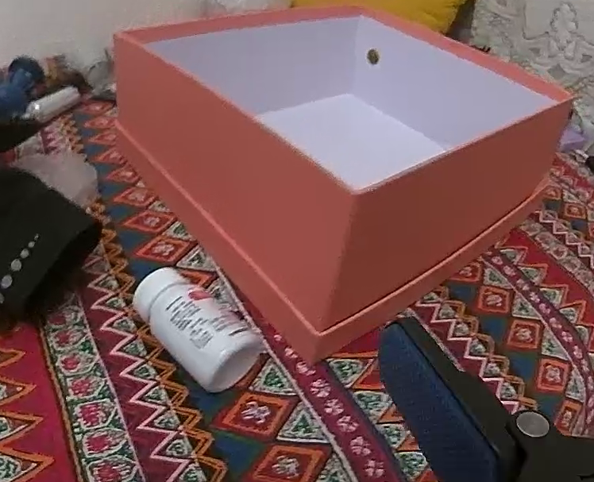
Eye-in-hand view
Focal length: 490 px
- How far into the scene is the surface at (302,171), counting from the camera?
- approx. 26.8 cm
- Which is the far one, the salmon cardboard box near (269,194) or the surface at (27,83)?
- the surface at (27,83)
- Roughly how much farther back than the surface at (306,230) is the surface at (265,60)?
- approx. 29.9 cm
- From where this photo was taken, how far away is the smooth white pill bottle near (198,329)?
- approx. 27.9 cm
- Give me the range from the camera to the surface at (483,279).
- approx. 43.2 cm
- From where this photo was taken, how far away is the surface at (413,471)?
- approx. 26.5 cm
